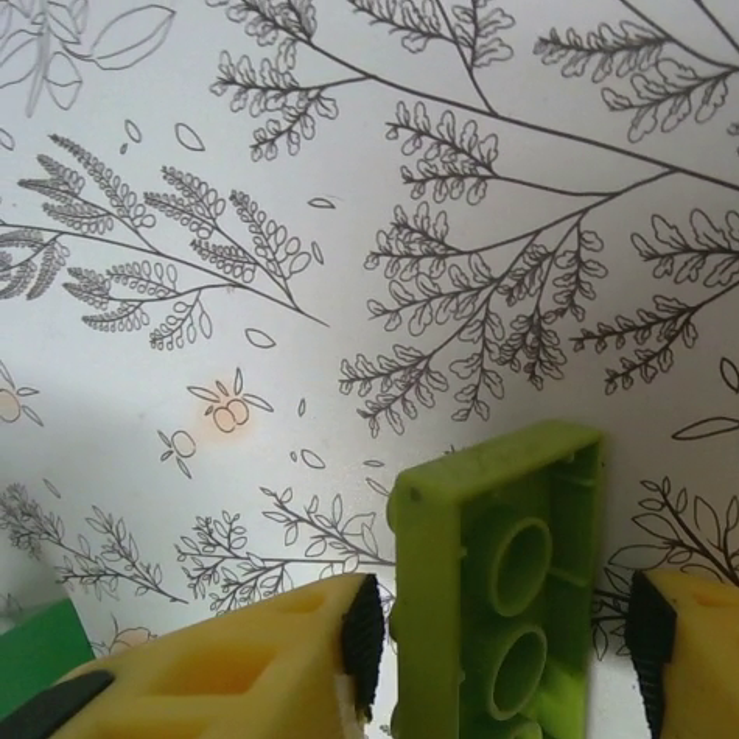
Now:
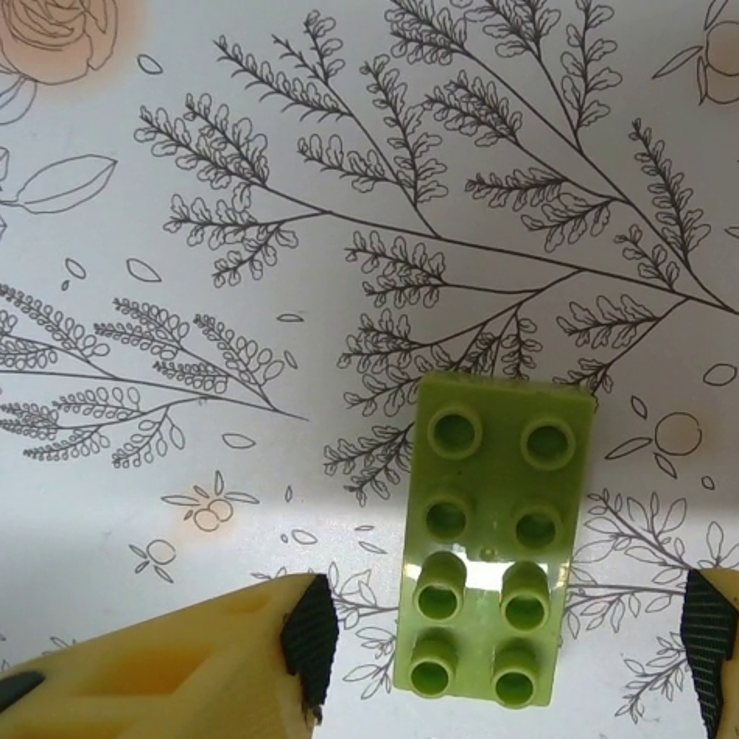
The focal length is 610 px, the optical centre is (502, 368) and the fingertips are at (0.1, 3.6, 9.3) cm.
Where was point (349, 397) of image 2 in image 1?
[372, 306]
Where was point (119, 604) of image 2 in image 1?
[146, 490]
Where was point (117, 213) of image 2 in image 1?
[171, 72]
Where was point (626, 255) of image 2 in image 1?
out of view
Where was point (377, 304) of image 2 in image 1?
[414, 195]
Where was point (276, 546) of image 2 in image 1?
[285, 463]
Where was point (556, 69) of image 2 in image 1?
out of view
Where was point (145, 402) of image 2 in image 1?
[181, 282]
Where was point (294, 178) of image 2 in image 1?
[341, 33]
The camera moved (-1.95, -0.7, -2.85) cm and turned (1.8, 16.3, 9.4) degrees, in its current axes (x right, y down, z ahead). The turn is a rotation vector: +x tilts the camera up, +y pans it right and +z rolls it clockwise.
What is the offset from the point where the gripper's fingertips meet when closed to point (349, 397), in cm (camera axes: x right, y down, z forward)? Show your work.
Match in image 1: (372, 306)
Lens distortion: small
With the camera's turn undone = (372, 306) rotated by (-1.8, -16.3, -9.4) degrees = (166, 359)
Parallax in x = 166 - 349 = -183 px
Pixels from centre = 166 - 502 = -336 px
Depth = (focal length * move right - pixels from centre * move ahead) / parallax = (610 * (-1.95) - (-336) * (-2.85)) / (-183) = (-1189.5 - 957.6) / (-183) = -2147.1 / (-183) = 11.7 cm
Right of the camera = (x - centre x) * depth / focal length = (349 - 502) * 11.7 / 610 = -2.9 cm
Down from the camera = (y - centre y) * depth / focal length = (397 - 368) * 11.7 / 610 = 0.6 cm
From the fingertips = (right, down, depth) - fingertips = (-2.9, 0.6, 11.7) - (0.1, 3.6, 9.3) = (-3.0, -3.0, 2.4) cm
Is that point where the fingertips would close? no
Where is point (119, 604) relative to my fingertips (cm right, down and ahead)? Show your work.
Match in image 1: (146, 490)
Lens distortion: small
With the camera's turn undone = (146, 490) rotated by (-1.8, -16.3, -9.4) degrees = (-110, 631)
Parallax in x = -110 - 119 = -229 px
Pixels from centre = -110 - 502 = -612 px
Depth = (focal length * move right - pixels from centre * move ahead) / parallax = (610 * (-1.95) - (-612) * (-2.85)) / (-229) = (-1189.5 - 1744.2) / (-229) = -2933.7 / (-229) = 12.8 cm
Right of the camera ~ -8.2 cm
Down from the camera ~ 5.0 cm
From the fingertips = (right, down, depth) - fingertips = (-8.2, 5.0, 12.8) - (0.1, 3.6, 9.3) = (-8.3, 1.4, 3.5) cm
Is that point where the fingertips would close? no
